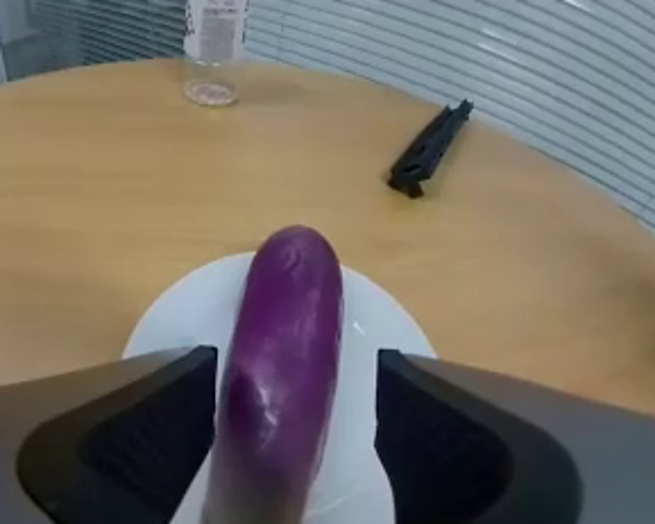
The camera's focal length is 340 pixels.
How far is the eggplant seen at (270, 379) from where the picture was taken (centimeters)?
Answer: 12.7 cm
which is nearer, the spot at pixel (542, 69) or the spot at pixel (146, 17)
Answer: the spot at pixel (542, 69)
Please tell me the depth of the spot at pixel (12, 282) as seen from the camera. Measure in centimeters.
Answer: 15.3 cm
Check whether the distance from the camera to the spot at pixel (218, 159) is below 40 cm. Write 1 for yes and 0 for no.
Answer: 1
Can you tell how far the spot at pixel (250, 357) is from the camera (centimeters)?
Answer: 13.0 cm
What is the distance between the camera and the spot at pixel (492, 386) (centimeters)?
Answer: 7.2 cm
